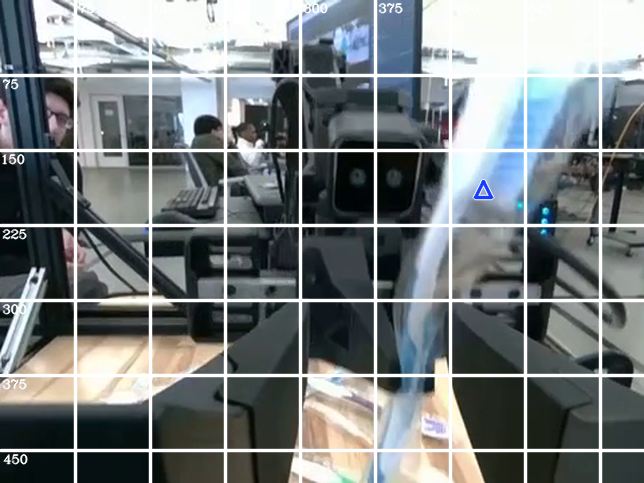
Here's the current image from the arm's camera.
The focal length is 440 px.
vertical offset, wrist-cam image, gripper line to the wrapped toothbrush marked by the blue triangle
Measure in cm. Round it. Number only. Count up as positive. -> 3
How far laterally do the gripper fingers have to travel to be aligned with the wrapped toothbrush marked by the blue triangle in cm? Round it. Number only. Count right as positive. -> 2
